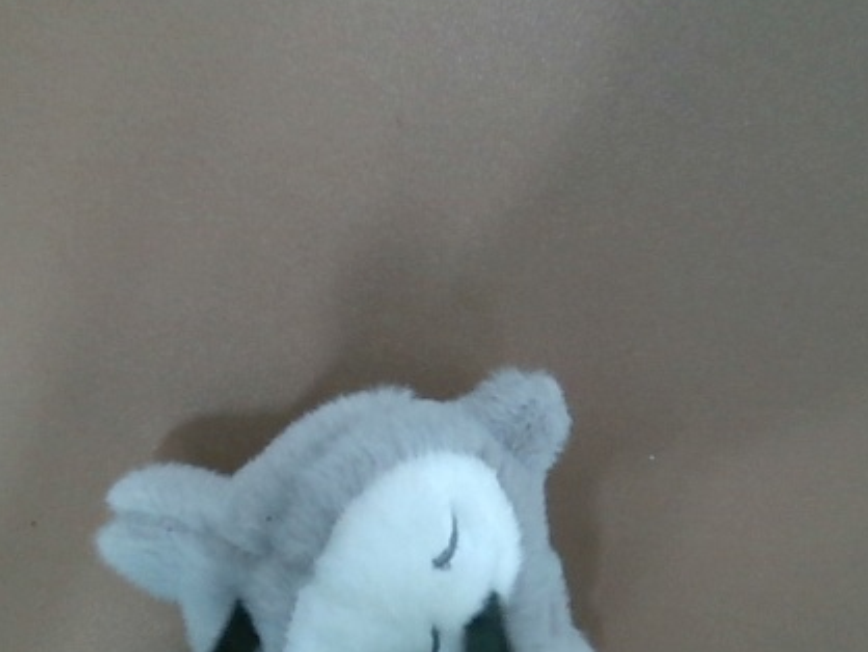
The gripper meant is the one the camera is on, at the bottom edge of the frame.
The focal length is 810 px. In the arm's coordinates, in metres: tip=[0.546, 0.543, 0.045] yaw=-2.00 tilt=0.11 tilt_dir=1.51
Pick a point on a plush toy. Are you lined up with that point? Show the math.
Plush toy: pixel (374, 567)
Going straight down, the gripper lands at: (367, 634)
Error right in the picture ~ 0.006 m
Error up in the picture ~ 0.026 m
Picture right, in the arm's axes = (cos(yaw), sin(yaw)) = (cos(-2.00), sin(-2.00)) = (-0.416, -0.909)
Picture up, in the arm's axes = (-sin(yaw), cos(yaw)) = (0.909, -0.416)
Move = error right * picture right + error up * picture up = 0.006 * (-0.416, -0.909) + 0.026 * (0.909, -0.416) = (0.021, -0.016) m
New position = tip + move = (0.546, 0.543) + (0.021, -0.016) = (0.567, 0.527) m
Length of the move = sqrt(0.021**2 + (-0.016)**2) = 0.026 m
Lined up (within 0.02 m)? 0.026 >= 0.02, so no
